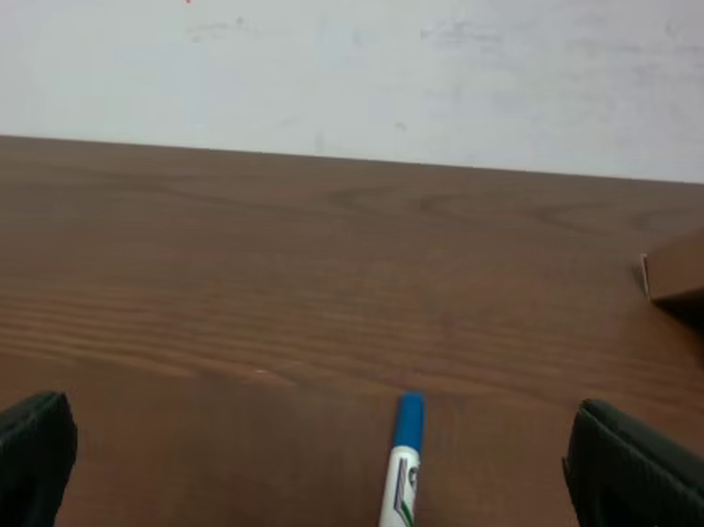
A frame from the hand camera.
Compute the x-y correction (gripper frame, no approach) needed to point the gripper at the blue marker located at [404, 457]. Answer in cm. It's 4.4cm right and 14.6cm down.
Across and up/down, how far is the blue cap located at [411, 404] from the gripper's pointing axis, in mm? Shift 53mm right and 150mm down.
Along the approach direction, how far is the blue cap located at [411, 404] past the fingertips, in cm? Approximately 16.2cm.
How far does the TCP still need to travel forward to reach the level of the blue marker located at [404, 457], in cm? About 12.1cm, forward only.
